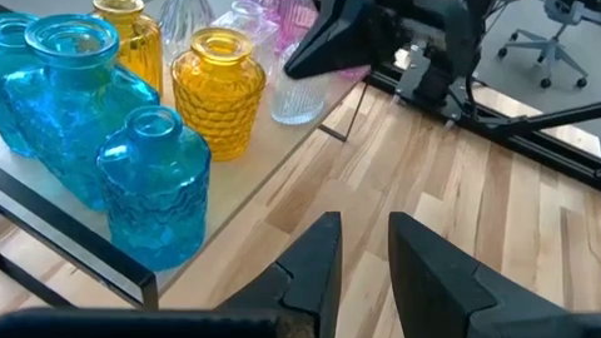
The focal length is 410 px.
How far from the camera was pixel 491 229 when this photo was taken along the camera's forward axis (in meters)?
0.57

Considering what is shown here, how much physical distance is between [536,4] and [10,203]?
431.0 centimetres

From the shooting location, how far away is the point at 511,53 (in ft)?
9.84

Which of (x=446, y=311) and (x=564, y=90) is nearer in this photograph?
(x=446, y=311)

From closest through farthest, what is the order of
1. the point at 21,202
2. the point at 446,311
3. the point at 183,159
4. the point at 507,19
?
the point at 446,311
the point at 183,159
the point at 21,202
the point at 507,19

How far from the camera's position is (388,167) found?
2.025 ft

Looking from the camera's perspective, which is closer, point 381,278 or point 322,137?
point 381,278

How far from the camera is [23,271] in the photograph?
41.1cm

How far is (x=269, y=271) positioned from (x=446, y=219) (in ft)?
1.77

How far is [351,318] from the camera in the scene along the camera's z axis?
44.0 centimetres

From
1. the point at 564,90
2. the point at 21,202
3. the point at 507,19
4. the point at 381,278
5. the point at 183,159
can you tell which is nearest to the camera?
the point at 183,159

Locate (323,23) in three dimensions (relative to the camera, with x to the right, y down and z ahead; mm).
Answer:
(18, -112, 308)

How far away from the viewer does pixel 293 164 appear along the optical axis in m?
0.58

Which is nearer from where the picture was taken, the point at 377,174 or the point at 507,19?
the point at 377,174

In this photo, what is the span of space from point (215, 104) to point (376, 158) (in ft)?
1.20

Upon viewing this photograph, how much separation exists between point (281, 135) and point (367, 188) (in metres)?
0.22

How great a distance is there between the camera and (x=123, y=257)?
24.9 centimetres

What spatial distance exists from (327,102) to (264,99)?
70 mm

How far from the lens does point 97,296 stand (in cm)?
41.0

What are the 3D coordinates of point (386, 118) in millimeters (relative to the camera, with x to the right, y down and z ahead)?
(151, -89, 699)

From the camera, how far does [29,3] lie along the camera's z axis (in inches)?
84.79

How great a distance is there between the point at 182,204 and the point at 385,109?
1.760 feet

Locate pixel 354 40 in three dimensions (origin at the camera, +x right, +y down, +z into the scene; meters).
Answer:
(0.041, -0.096, 0.298)
